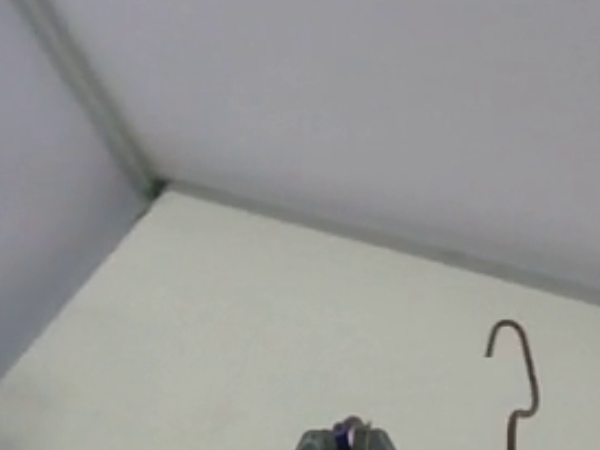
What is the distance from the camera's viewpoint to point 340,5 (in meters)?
0.742

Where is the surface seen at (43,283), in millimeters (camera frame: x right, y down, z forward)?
(-288, 67, 1080)

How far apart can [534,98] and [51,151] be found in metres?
0.569

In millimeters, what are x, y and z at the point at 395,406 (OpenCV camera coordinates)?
(81, 154, 794)

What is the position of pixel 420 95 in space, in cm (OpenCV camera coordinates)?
(9.5, -10.1, 76.4)

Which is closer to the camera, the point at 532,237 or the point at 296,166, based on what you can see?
the point at 532,237

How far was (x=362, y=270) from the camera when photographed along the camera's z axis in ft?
3.031

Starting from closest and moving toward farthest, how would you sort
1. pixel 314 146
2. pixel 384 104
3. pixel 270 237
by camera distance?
pixel 384 104, pixel 314 146, pixel 270 237

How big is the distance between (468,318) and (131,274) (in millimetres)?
386

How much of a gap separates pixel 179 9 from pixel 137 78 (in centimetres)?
14.5

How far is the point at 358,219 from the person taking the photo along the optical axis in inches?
37.25

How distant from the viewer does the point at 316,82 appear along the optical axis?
32.77 inches

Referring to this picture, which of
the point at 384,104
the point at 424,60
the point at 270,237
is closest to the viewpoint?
the point at 424,60

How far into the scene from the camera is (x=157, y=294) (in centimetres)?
99.4

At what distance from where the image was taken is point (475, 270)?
0.873 metres

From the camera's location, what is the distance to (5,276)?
41.13 inches

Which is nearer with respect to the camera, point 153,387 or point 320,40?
point 320,40

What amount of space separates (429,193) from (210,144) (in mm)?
266

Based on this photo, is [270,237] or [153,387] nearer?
[153,387]

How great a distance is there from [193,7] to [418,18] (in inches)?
9.23

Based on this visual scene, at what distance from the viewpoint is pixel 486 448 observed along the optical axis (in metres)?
0.734

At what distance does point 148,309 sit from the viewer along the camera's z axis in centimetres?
98.5

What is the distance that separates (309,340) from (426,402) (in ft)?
0.468
